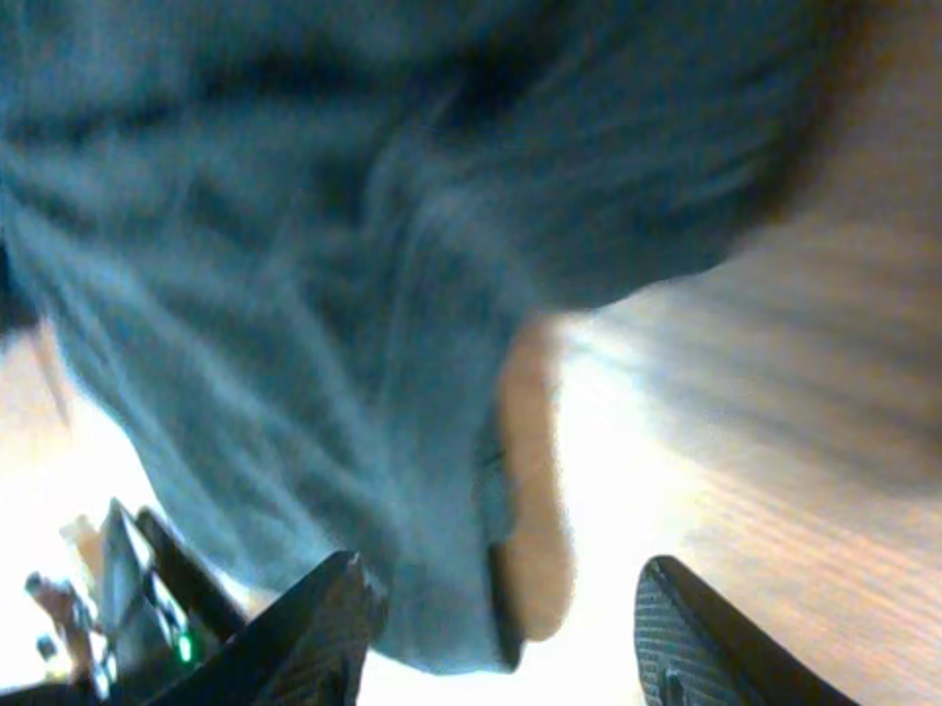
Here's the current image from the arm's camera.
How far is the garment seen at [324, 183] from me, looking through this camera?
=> 15.1 centimetres
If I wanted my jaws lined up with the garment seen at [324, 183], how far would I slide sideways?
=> left: 4.2 centimetres
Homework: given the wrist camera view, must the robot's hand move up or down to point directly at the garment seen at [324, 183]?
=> up
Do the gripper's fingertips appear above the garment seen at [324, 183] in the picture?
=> no
